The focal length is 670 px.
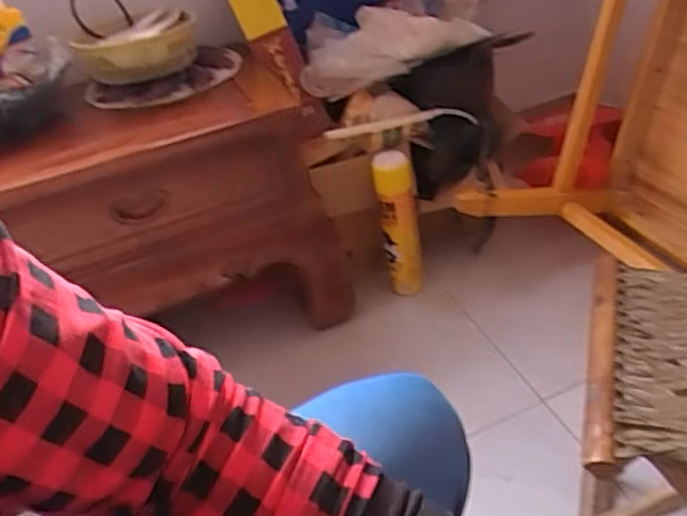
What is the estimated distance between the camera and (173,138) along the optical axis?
1096 millimetres

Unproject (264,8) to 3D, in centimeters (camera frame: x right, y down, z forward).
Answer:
(-15.7, -49.9, 133.6)

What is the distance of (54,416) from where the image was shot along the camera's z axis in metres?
0.27

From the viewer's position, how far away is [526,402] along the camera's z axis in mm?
1049

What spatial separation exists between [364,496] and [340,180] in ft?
3.12

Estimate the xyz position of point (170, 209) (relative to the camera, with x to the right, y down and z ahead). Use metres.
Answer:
(-0.272, -0.078, 1.089)

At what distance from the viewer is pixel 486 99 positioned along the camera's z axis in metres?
1.34

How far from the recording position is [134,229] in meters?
1.09

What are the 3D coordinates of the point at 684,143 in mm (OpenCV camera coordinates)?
(611, -204, 1150)

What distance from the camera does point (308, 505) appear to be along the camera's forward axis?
13.45 inches

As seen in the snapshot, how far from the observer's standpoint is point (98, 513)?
33.7cm

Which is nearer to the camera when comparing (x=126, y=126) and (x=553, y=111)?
(x=126, y=126)

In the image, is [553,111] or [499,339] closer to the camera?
[499,339]

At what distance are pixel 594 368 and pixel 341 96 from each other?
0.81 m

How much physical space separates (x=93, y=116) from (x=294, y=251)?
0.42 m

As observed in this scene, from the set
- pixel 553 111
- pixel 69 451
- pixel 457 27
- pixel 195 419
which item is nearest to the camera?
pixel 69 451

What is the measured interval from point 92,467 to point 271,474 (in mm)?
87

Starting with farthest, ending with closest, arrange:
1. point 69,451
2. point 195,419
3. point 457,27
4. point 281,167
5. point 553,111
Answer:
point 553,111 > point 457,27 > point 281,167 > point 195,419 > point 69,451

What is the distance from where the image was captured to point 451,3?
145.3 cm

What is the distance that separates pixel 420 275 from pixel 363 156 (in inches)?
9.95

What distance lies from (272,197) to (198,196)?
0.12 metres

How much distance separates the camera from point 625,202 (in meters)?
1.28

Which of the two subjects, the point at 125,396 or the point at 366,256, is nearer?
the point at 125,396
